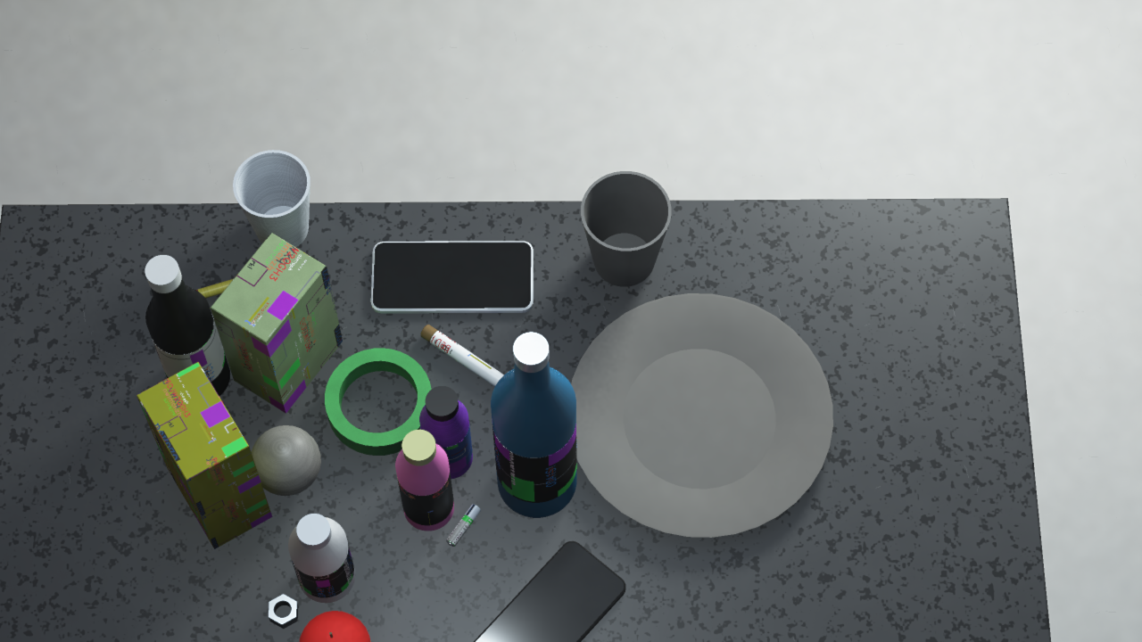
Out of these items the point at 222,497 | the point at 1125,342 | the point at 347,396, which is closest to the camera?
the point at 222,497

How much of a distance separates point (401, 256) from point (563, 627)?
41.9 cm

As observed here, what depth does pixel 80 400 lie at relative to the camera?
7.535ft

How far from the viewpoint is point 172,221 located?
238.2cm

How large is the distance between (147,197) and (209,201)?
8.2 centimetres

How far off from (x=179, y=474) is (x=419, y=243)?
37.9cm

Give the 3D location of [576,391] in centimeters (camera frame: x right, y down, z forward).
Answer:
(0.6, 6.9, 228.1)

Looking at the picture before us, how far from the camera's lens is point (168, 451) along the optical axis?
210.2cm

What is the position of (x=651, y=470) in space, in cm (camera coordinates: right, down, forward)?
(7.7, 14.3, 225.9)

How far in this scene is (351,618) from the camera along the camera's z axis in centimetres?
214.8

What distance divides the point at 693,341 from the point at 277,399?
0.41 metres

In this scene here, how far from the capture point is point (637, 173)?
2.29 meters

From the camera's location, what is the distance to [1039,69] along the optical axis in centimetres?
318.6

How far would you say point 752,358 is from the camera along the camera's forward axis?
2.31 metres

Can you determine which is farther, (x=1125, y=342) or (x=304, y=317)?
(x=1125, y=342)

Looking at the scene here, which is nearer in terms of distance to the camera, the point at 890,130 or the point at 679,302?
the point at 679,302

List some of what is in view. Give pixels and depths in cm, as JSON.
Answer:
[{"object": "bottle", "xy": [425, 481], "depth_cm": 213.4}, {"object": "box", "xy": [205, 455], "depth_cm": 208.1}]

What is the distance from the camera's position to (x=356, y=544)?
2232 mm
